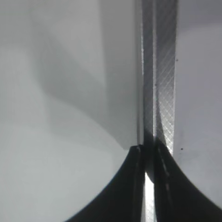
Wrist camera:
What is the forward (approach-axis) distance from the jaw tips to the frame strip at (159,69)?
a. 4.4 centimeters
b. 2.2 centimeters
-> b
